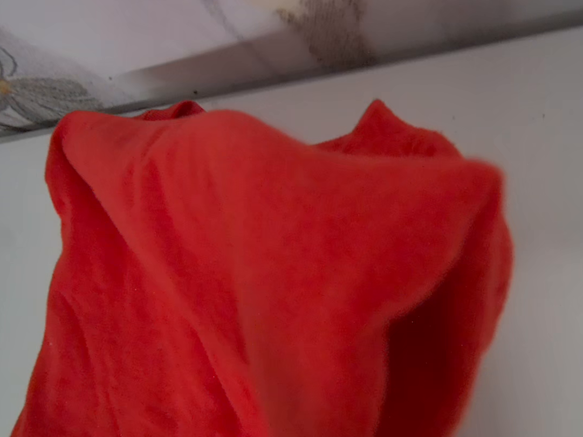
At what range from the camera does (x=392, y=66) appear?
0.559 ft

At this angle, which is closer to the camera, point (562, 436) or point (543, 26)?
point (562, 436)

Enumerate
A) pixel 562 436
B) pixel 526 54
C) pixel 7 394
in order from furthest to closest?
pixel 7 394 > pixel 526 54 > pixel 562 436

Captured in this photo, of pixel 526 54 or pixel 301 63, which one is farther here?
pixel 301 63

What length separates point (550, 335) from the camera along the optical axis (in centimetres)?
12.5

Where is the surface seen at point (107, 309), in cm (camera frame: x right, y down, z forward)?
(-7.8, 3.7, 16.8)

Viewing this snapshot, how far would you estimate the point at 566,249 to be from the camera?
5.00 inches

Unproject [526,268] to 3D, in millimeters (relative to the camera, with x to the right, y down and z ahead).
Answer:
(94, 18, 132)

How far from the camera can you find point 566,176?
13.1 cm

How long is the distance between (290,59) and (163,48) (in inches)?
2.55

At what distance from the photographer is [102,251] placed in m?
0.172

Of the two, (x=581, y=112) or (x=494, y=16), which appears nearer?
(x=581, y=112)

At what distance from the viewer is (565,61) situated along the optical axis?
0.448 ft

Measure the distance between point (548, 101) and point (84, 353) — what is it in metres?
0.219

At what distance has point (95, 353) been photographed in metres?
0.164

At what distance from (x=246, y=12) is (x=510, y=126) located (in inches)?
4.92

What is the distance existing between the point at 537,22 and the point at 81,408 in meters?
0.252

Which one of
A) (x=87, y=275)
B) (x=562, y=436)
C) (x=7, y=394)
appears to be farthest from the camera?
(x=7, y=394)

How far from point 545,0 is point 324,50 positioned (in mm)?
99

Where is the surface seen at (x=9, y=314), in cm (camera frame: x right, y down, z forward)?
(-18.5, 6.1, 26.7)

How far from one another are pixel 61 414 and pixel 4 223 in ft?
0.555

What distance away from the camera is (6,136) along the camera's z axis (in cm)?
31.5

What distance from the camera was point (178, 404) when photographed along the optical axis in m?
0.141
